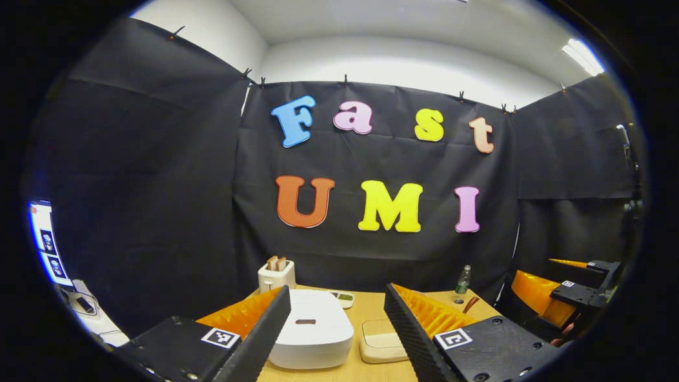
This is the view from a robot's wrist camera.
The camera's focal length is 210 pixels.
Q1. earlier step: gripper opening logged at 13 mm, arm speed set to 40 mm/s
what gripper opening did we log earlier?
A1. 13 mm

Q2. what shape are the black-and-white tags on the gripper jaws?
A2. square

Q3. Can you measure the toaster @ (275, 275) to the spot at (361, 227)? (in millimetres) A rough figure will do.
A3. 522

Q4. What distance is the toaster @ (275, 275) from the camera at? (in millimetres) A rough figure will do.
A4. 738

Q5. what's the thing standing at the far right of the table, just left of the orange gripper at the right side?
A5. a bottle

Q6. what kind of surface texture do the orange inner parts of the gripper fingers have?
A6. They have a ridged, ribbed texture.

